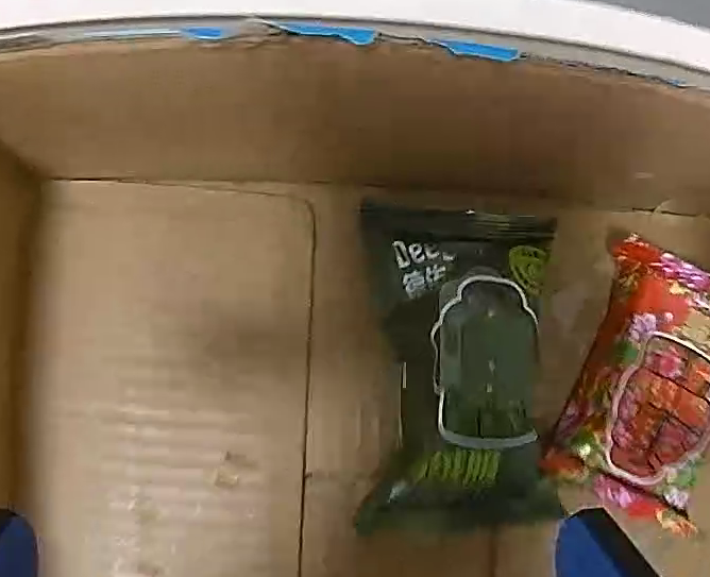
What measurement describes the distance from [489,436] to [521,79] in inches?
4.54

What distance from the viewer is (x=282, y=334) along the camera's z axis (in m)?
0.25

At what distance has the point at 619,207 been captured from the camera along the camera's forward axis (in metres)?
0.28

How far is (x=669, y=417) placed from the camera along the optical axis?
23.7 centimetres

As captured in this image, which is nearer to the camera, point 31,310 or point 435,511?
point 435,511

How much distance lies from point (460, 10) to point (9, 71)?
20.9cm

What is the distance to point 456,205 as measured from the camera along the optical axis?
0.27 m

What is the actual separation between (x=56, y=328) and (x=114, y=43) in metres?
0.13

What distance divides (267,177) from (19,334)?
0.12 meters

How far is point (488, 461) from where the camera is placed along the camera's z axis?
214 mm

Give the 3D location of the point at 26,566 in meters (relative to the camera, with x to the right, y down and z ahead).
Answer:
(-0.058, 0.049, 0.097)

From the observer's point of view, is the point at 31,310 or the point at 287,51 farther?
the point at 31,310

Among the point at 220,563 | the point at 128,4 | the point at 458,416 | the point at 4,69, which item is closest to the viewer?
the point at 4,69

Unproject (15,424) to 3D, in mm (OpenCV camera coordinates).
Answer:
(-136, 54, 233)

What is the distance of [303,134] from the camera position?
21.6 centimetres

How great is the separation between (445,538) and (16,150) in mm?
227

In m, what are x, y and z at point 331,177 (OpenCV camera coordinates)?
(-0.009, -0.043, 0.254)

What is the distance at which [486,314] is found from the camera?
0.736 feet

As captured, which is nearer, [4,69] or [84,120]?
[4,69]

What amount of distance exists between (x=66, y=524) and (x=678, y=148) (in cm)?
27.4

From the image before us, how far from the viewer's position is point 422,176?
25.0 centimetres

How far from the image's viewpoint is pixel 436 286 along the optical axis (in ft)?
0.76

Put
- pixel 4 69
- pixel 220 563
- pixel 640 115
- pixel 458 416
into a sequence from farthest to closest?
pixel 220 563 → pixel 458 416 → pixel 640 115 → pixel 4 69
